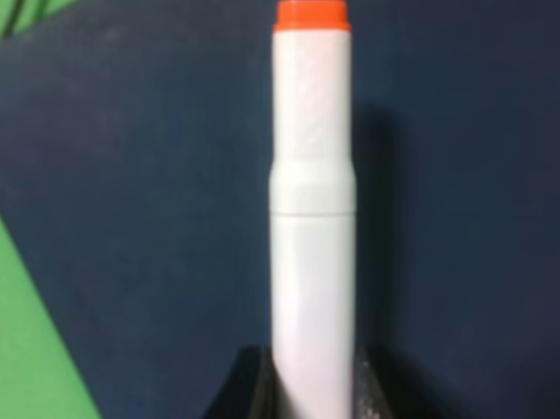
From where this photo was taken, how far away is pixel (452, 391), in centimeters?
15.5 centimetres

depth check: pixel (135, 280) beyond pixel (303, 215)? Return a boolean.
true

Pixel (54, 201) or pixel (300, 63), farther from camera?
pixel (54, 201)

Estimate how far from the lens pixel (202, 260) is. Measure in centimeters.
16.2 centimetres

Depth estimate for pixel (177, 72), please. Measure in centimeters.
16.5 centimetres

